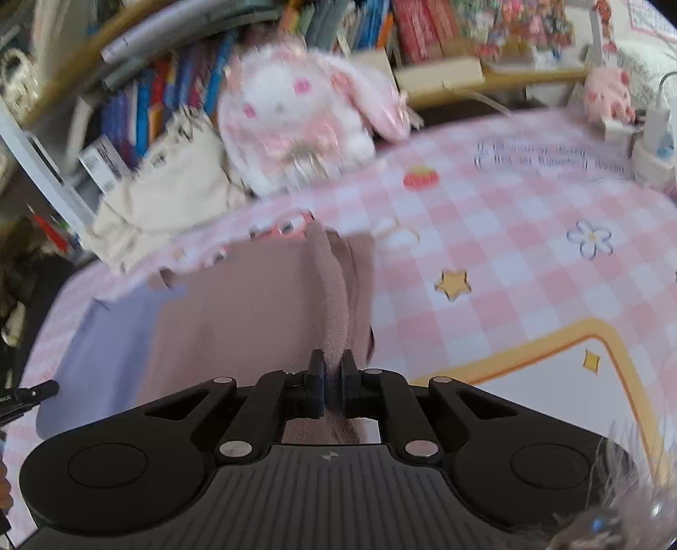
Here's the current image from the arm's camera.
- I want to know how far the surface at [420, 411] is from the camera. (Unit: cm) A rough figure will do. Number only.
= 7
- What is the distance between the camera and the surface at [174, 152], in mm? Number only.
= 411
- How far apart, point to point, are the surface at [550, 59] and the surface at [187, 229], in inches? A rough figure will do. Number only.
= 24
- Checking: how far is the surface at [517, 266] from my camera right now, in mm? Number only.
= 199
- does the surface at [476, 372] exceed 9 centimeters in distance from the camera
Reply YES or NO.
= YES.
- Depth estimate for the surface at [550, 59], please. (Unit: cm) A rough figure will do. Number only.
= 30
